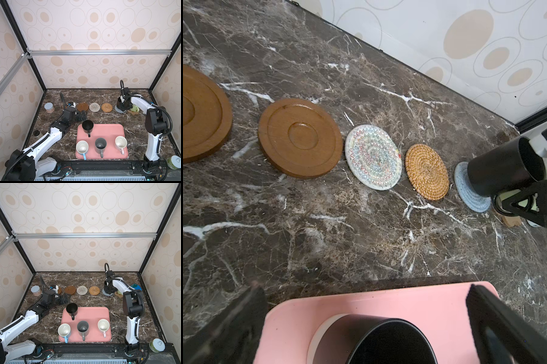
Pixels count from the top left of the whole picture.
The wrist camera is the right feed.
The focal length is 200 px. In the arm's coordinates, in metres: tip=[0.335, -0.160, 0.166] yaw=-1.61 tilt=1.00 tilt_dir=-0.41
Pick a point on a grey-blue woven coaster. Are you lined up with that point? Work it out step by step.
Grey-blue woven coaster: at (468, 196)
Where the gripper would land if lowered straight down: (292, 291)
Gap right in the picture ≈ 0.322 m
Gap up in the picture ≈ 0.158 m
Picture right, in the arm's axes = (cos(yaw), sin(yaw)) = (cos(-1.61), sin(-1.61)) = (-0.039, -0.999)
Picture up, in the arm's axes = (-sin(yaw), cos(yaw)) = (0.999, -0.039)
Move = gap right × picture right + gap up × picture up = 0.322 × (-0.039, -0.999) + 0.158 × (0.999, -0.039) = (0.145, -0.328) m
New position = tip + move = (0.335, -0.160) + (0.145, -0.328) = (0.480, -0.488) m
Distance to move = √(0.145² + (-0.328)²) = 0.359 m
Lined up (within 0.02 m)? 0.359 ≥ 0.02, so no
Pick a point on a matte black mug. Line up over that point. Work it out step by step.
Matte black mug: at (501, 170)
Where the gripper would land if lowered straight down: (292, 291)
Gap right in the picture ≈ 0.313 m
Gap up in the picture ≈ 0.176 m
Picture right, in the arm's axes = (cos(yaw), sin(yaw)) = (cos(-1.61), sin(-1.61)) = (-0.039, -0.999)
Picture up, in the arm's axes = (-sin(yaw), cos(yaw)) = (0.999, -0.039)
Move = gap right × picture right + gap up × picture up = 0.313 × (-0.039, -0.999) + 0.176 × (0.999, -0.039) = (0.164, -0.320) m
New position = tip + move = (0.335, -0.160) + (0.164, -0.320) = (0.499, -0.480) m
Distance to move = √(0.164² + (-0.320)²) = 0.360 m
Lined up before moving (within 0.02 m)? 0.360 ≥ 0.02, so no
